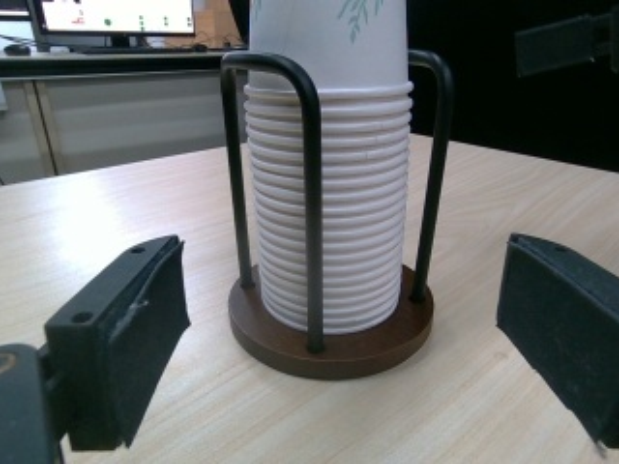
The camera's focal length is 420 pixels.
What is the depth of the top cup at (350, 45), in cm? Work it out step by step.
True size: about 5.9 cm
Opposite edges: (250, 45), (405, 45)
Size in the image = 405 - 250 = 155 px
Distance = focal length * true size / size in the image = 420 * 5.9 / 155 = 16.0 cm
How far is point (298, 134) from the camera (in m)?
0.16
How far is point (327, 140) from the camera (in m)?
0.16
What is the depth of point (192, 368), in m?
0.19
